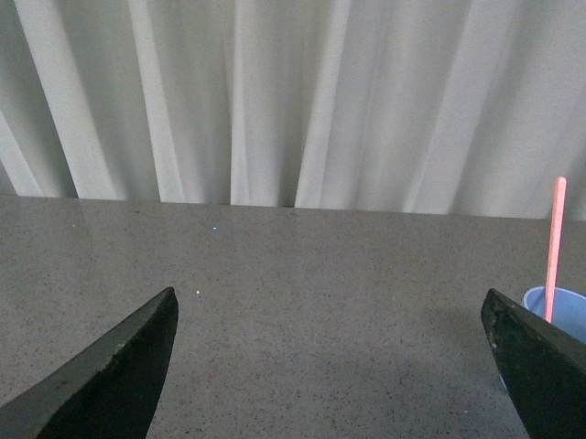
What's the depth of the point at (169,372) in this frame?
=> 37.6 cm
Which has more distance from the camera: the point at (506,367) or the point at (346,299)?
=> the point at (346,299)
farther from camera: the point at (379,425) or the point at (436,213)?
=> the point at (436,213)
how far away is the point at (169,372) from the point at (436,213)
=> 53.4 cm
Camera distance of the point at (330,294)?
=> 48.4 cm
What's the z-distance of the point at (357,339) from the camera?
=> 42.1 cm
